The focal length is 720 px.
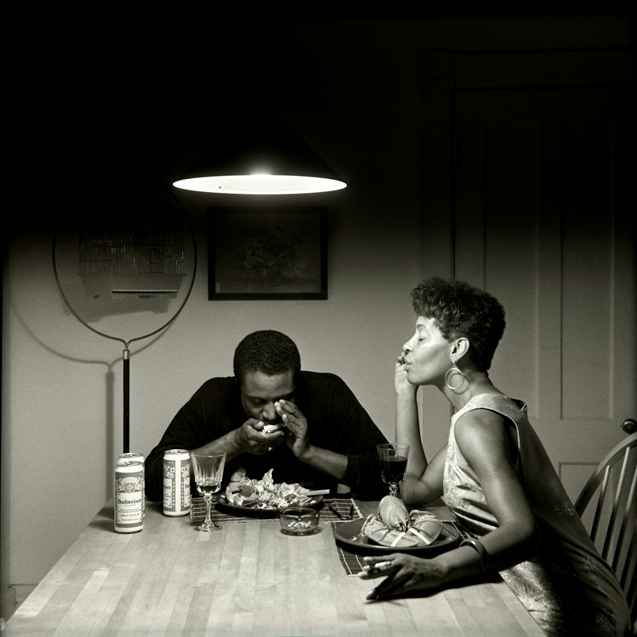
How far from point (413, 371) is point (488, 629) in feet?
2.47

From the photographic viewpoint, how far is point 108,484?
2924 mm

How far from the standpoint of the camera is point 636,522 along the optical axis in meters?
1.68

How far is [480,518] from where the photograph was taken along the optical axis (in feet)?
5.01

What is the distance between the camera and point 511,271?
113 inches

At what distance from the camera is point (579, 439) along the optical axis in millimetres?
2842

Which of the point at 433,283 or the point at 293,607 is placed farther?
the point at 433,283

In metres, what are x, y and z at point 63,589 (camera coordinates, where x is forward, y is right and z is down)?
(1.24, -0.44, 0.47)

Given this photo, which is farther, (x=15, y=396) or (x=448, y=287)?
(x=15, y=396)

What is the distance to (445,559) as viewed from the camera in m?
1.22

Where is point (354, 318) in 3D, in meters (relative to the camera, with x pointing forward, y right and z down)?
(2.87, 0.14, 0.00)

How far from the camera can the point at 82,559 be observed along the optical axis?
1.39 m

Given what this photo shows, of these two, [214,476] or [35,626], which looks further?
[214,476]

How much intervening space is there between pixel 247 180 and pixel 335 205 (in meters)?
0.85

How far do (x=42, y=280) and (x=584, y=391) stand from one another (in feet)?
7.25

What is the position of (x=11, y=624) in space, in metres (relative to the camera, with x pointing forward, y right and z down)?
(1.09, -0.47, 0.47)

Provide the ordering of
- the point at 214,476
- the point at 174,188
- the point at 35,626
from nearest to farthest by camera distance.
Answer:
the point at 35,626
the point at 214,476
the point at 174,188

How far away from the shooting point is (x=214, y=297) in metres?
2.87

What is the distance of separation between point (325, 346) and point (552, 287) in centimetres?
94

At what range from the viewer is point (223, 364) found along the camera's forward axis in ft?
9.48

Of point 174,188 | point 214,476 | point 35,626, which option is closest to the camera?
point 35,626

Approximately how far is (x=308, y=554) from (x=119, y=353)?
1689 mm

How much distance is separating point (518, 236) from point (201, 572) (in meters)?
2.00
